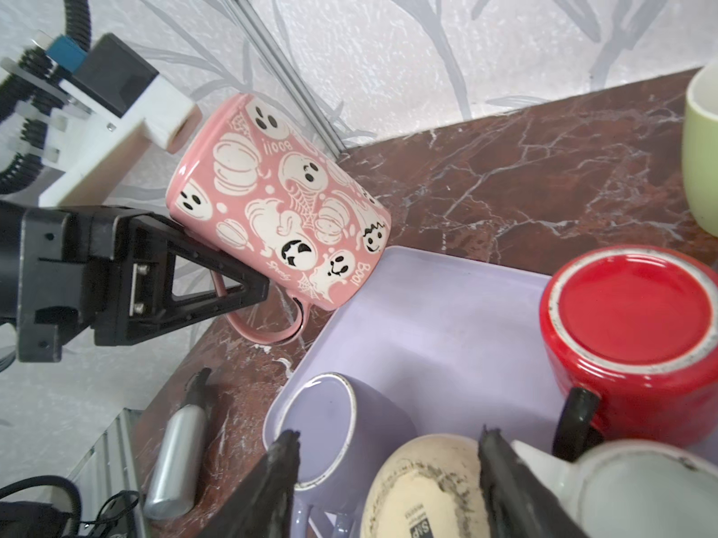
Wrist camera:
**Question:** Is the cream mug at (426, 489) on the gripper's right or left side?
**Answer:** right

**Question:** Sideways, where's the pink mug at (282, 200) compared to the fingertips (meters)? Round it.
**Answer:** 0.06 meters to the left

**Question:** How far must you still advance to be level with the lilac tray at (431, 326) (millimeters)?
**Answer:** 197 millimeters

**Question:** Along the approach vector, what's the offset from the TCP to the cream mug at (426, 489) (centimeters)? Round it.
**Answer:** 3 centimeters

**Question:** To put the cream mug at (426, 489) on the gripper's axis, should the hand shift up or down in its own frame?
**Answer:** down

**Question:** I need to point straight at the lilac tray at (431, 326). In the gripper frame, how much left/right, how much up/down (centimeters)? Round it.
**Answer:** 5 centimeters to the right / 10 centimeters down

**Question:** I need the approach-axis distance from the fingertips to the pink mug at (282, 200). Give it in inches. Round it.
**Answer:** 4 inches

